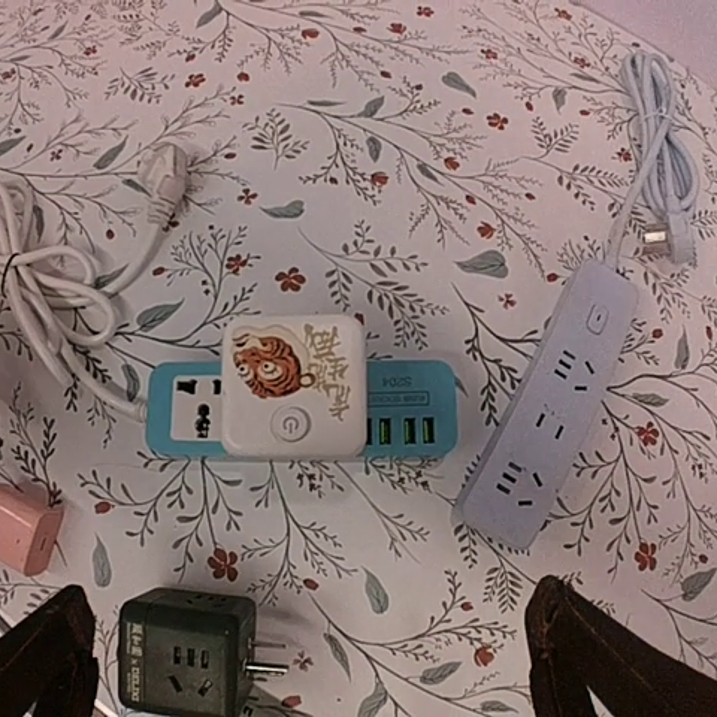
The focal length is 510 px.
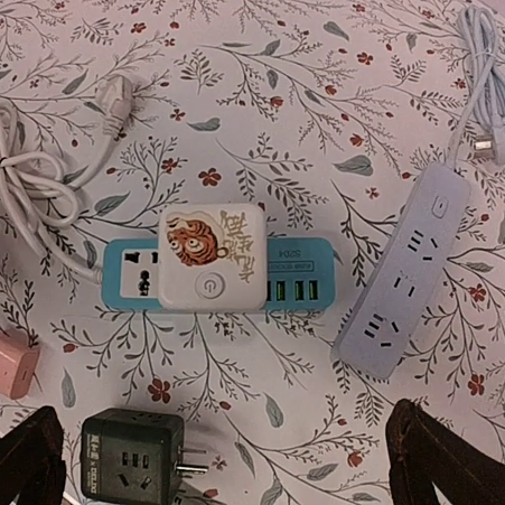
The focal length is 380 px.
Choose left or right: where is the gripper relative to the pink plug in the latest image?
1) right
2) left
1
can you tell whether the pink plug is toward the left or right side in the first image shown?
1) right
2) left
2
